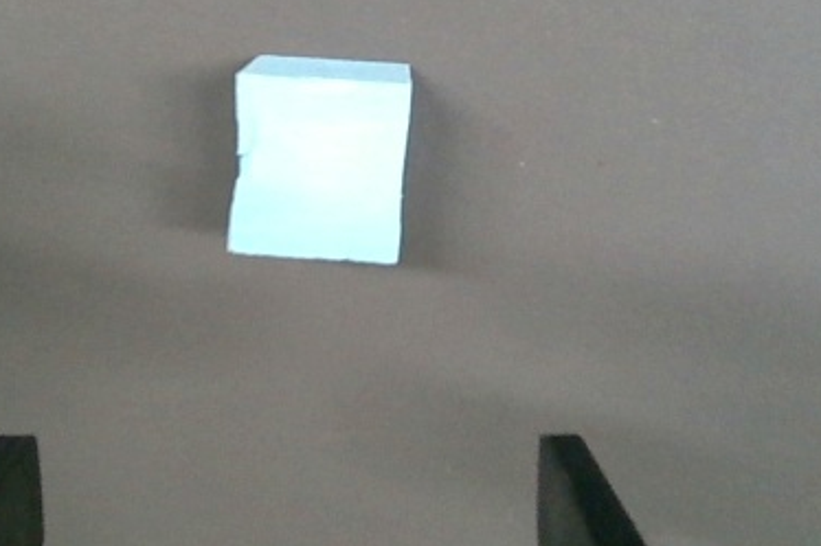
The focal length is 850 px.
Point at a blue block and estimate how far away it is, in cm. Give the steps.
Position in the image: (325, 123)
Edges: (239, 153), (401, 164)
Span in pixels = √((401 − 239)² + (164 − 153)²) = 162 px
Physical span ≈ 5.3 cm
Distance from the camera = focal length × physical span ÷ span in pixels = 850 × 5.3 ÷ 162 = 27.8 cm
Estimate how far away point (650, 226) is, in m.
0.338
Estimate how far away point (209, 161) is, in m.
0.337
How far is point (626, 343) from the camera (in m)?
0.350
